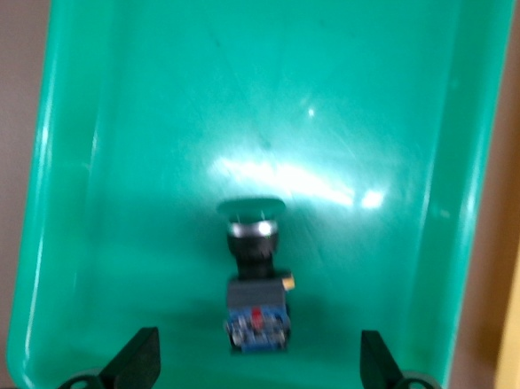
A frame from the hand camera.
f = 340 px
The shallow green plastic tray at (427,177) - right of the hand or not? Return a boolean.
True

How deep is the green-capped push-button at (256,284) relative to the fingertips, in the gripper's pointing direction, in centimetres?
About 3.1 centimetres.

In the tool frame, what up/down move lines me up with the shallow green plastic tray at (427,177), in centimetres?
7.6 centimetres up.

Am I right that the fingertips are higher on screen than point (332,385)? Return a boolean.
True.

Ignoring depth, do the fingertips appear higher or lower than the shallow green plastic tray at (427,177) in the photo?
Lower.

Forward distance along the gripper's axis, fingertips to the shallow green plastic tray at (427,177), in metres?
About 0.061 metres.

